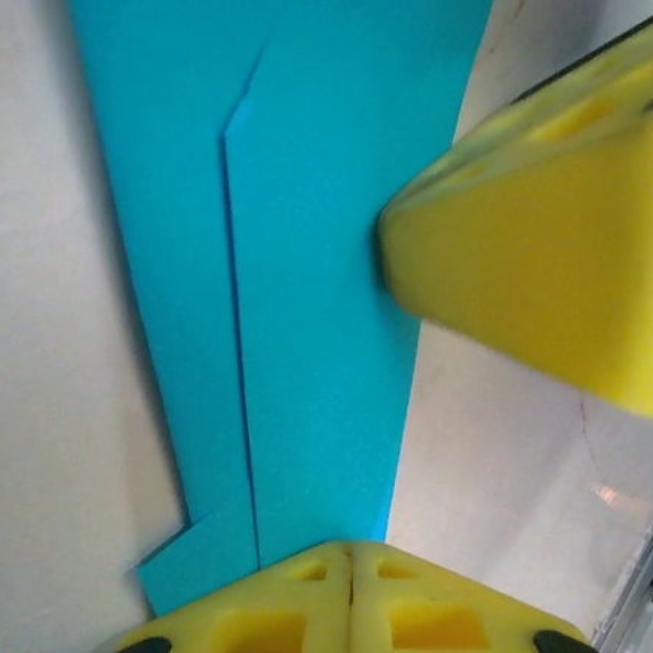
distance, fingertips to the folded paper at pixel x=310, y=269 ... 2.0in
